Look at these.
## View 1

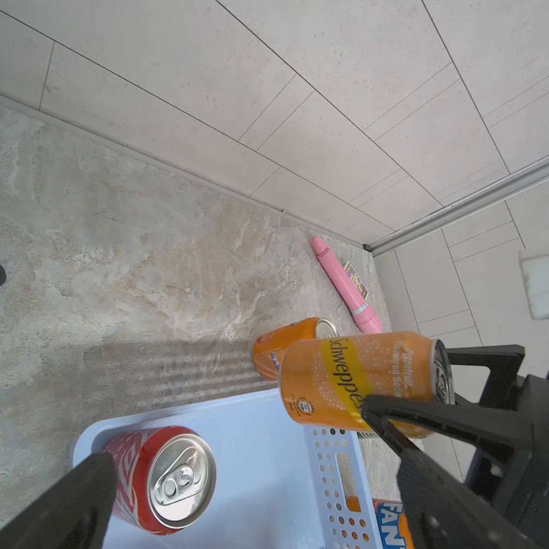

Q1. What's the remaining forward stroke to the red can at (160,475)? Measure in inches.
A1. Approx. 2.6 inches.

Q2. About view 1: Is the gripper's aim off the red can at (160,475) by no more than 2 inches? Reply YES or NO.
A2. NO.

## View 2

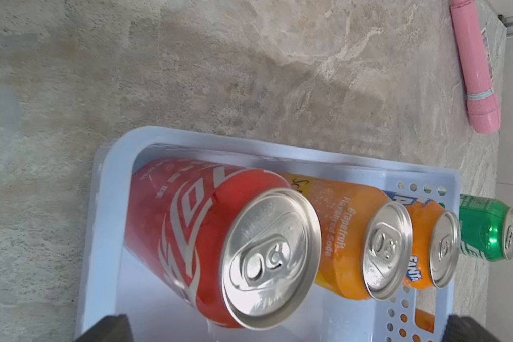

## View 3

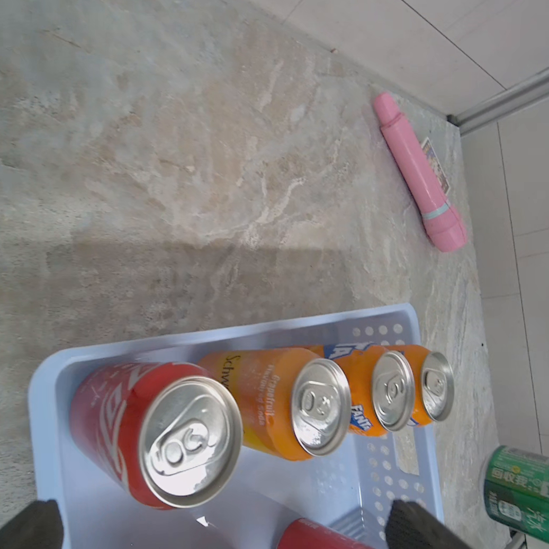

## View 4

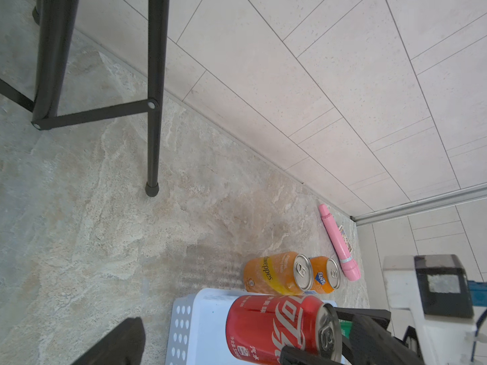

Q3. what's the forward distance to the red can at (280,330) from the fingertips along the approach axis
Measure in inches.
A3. Approx. 3.1 inches.

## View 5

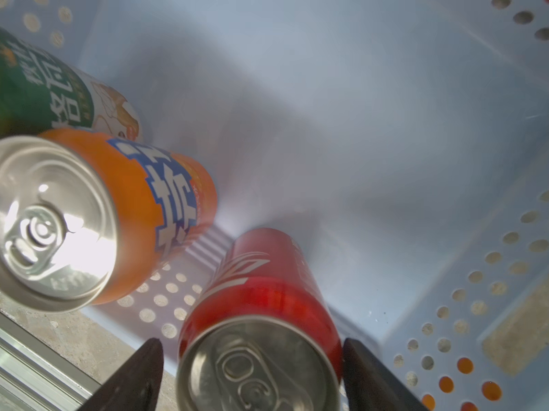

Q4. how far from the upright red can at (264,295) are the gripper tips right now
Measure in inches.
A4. Approx. 1.2 inches.

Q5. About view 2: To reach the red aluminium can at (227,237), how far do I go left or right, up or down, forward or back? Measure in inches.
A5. Left: 0.9 inches; up: 0.1 inches; forward: 1.2 inches.

